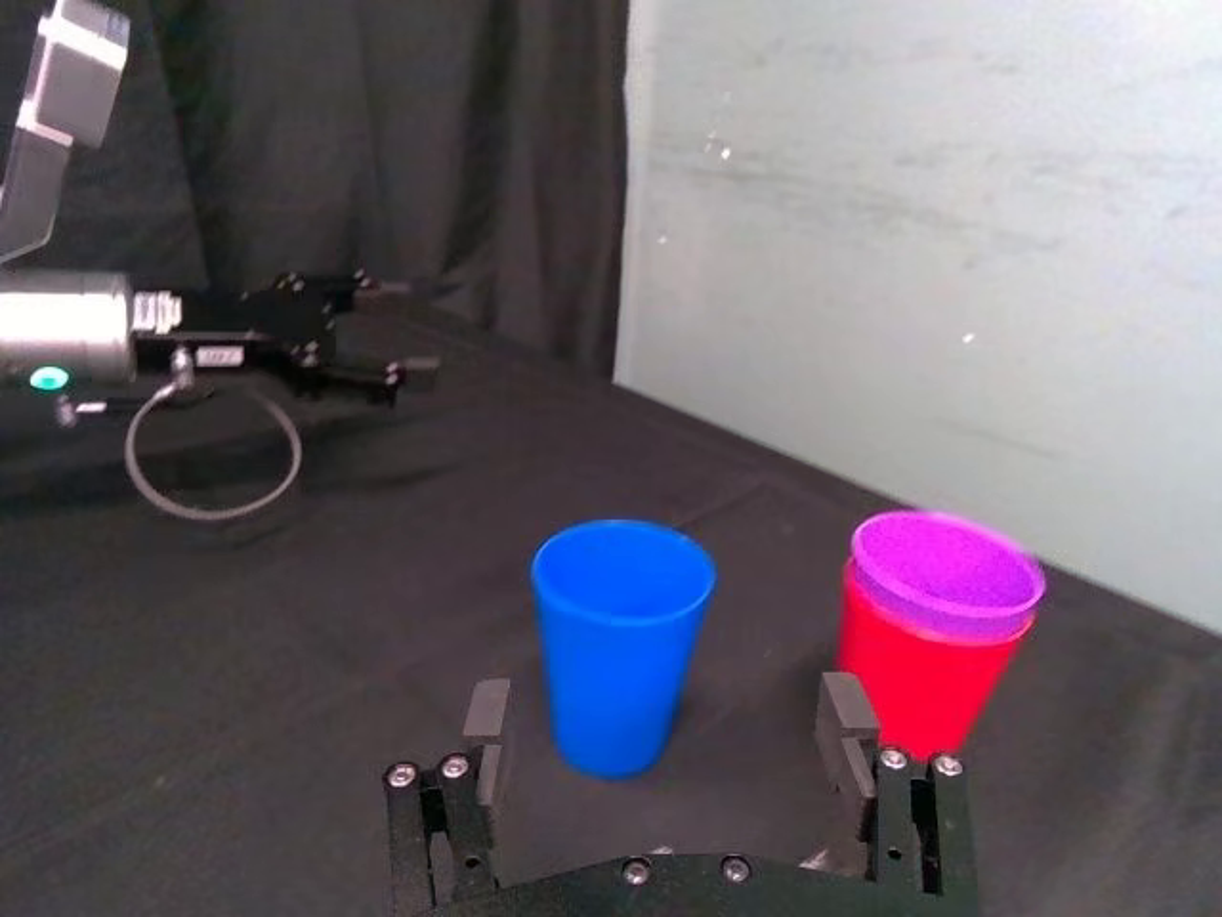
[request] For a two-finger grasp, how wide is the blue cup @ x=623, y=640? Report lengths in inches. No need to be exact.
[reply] roughly 2 in
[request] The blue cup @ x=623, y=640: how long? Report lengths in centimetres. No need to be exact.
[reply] roughly 10 cm
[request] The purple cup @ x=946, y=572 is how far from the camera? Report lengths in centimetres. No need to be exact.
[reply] roughly 30 cm
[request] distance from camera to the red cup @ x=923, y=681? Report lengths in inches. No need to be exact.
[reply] roughly 10 in
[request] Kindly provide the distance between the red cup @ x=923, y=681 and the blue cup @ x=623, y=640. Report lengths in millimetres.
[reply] roughly 104 mm
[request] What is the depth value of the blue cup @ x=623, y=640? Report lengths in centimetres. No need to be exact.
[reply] roughly 24 cm
